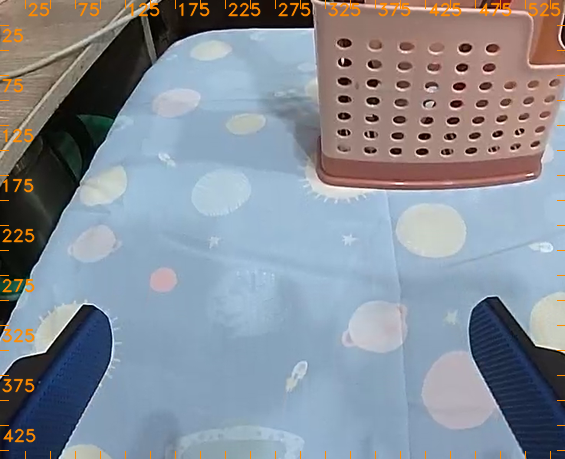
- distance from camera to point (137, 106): 17.4 inches
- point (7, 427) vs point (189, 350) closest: Point (7, 427)
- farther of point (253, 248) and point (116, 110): Point (116, 110)
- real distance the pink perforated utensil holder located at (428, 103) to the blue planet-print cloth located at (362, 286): 5.1 inches
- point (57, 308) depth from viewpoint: 11.8 inches
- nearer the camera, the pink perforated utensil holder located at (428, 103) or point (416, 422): Point (416, 422)
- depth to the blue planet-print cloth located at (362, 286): 11.7 inches
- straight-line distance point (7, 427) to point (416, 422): 8.8 inches
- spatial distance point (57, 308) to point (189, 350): 4.1 inches
